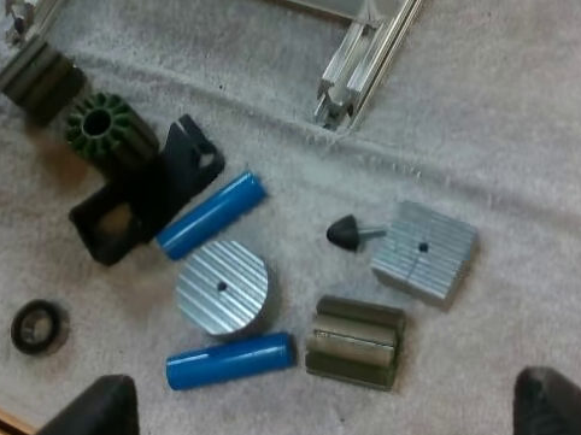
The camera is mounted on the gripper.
Query: What's the depth of point (262, 430) in this frame, in centimeters?
Result: 36.9 cm.
Query: How far is point (505, 398) from me, looking through this camera, in centimeters?
Result: 34.9 cm.
Query: Find the distance between point (549, 92) and the camera. Give it in centimeters.
Result: 39.6 cm.
Query: Calculate the distance from point (562, 183) to point (403, 430). Give it in centimeters.
Result: 14.9 cm.
Query: Less than 90 cm from the camera: is that where point (403, 430) is? (Y/N)
Result: Y.
Query: In this picture, how far from the camera is point (280, 169), in centimeters?
Result: 41.4 cm.
Query: Could you tell me how far apart point (505, 398) and point (262, 430) really are, in centimeters?
Result: 11.9 cm.
